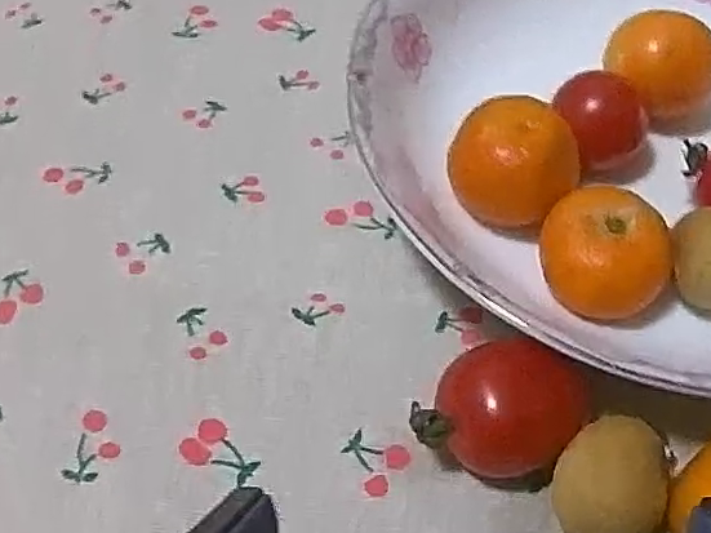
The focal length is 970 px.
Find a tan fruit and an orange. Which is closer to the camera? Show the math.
Tan fruit: at (609, 484), depth ≈ 20.0 cm
Orange: at (603, 240), depth ≈ 22.9 cm
Compare the depths: 20.0 < 22.9
Answer: tan fruit
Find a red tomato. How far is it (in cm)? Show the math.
Pixel: (509, 409)
Edge pixels: (460, 464), (550, 351)
Size in pixels = √((550 − 460)² + (464 − 351)²) = 144 px
True size ≈ 3.2 cm
Distance = focal length × true size ÷ size in pixels = 970 × 3.2 ÷ 144 = 21.6 cm
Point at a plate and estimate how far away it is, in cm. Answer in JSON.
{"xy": [509, 7], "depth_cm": 30.0}
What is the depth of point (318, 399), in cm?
22.6
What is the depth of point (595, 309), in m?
0.232
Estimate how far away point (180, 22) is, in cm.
30.0
